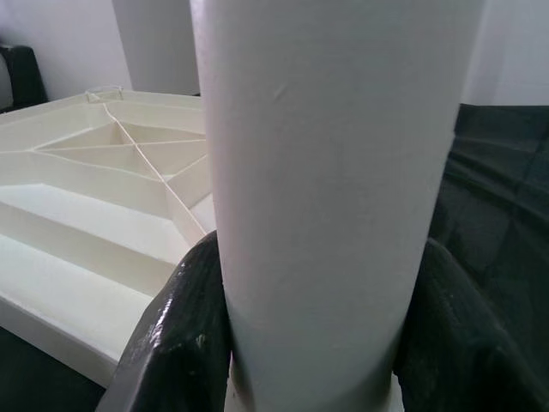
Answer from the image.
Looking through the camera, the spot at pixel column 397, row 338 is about 7cm away.
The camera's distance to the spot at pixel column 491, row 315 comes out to 6cm.
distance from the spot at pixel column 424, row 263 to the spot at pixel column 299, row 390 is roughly 3cm
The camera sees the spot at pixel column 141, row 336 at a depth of 6cm.
